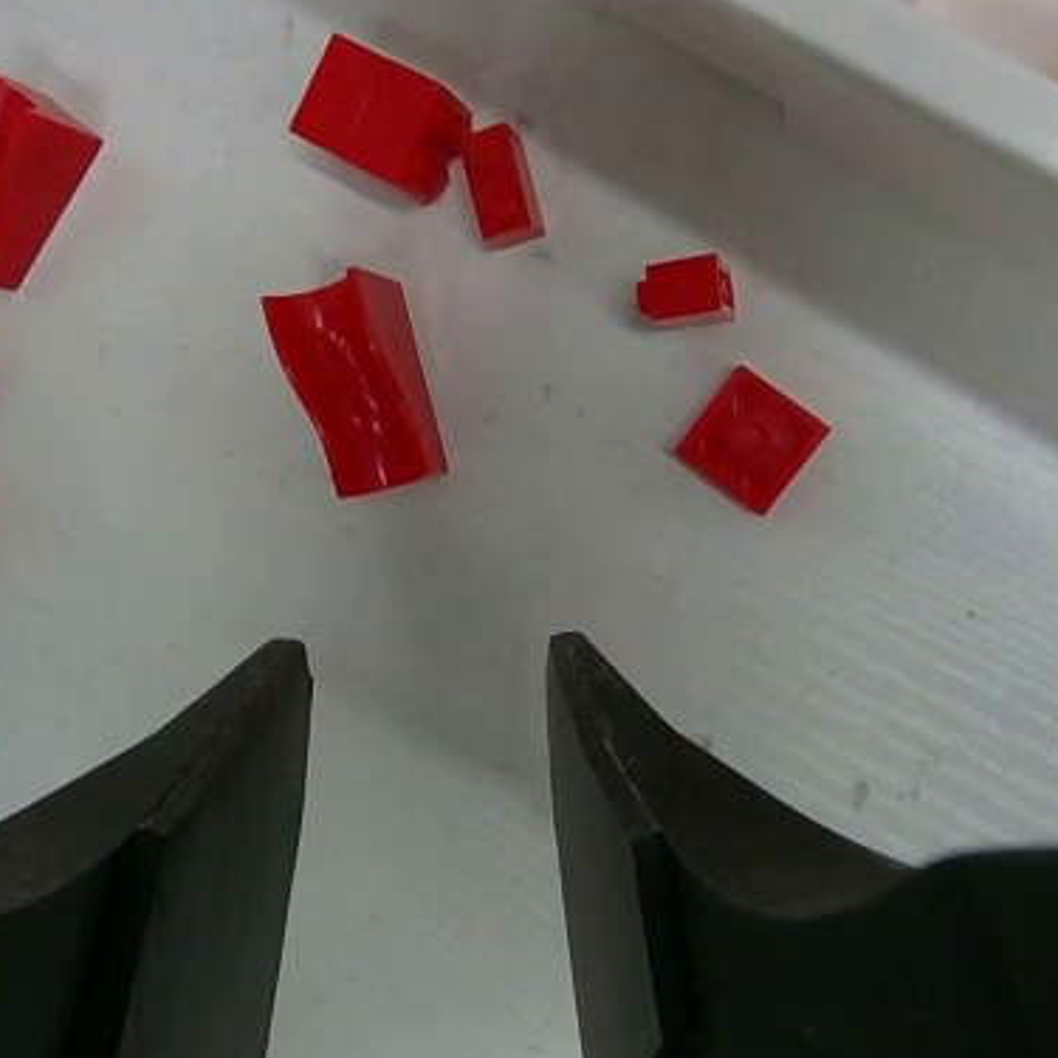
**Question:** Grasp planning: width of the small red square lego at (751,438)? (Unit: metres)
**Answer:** 0.016 metres

